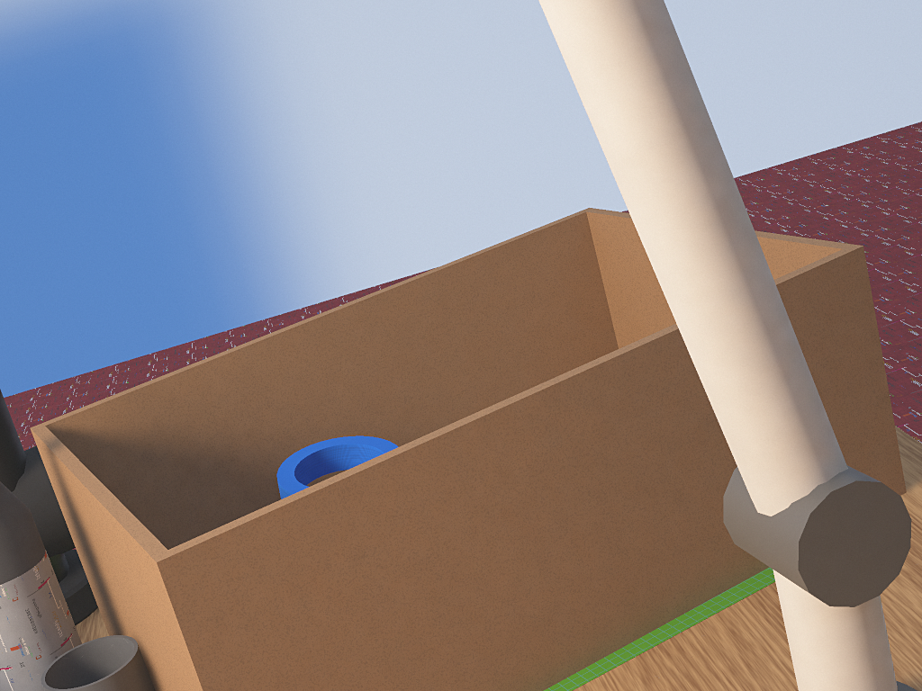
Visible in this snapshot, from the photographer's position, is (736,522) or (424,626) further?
(424,626)

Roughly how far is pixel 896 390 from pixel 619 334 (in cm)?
230.9

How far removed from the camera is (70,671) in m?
1.13

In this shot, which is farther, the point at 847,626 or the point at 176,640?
the point at 176,640

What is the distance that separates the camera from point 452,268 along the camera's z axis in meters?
1.39

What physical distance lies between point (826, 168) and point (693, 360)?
17.307ft

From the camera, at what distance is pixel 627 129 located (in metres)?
0.71

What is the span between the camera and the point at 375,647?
97.4 centimetres

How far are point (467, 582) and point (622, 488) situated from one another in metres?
0.14

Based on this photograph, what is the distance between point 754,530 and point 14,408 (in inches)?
201.38

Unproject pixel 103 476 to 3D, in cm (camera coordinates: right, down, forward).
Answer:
(-31.9, 11.7, 126.4)

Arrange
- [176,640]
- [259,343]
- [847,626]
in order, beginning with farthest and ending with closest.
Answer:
[259,343], [176,640], [847,626]

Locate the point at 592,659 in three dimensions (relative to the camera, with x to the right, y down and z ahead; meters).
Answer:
(0.098, 0.236, 1.062)

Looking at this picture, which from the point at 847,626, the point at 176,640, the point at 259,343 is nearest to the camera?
the point at 847,626

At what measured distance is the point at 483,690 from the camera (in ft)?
3.35

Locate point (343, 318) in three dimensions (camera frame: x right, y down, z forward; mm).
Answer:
(-112, -26, 1348)

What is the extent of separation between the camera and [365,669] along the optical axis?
973mm

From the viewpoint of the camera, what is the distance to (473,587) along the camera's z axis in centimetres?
100.3

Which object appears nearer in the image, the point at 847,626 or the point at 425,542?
the point at 847,626

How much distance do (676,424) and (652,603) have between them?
0.458 feet

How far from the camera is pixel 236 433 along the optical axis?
1.32 m

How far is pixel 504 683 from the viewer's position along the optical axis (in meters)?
1.03
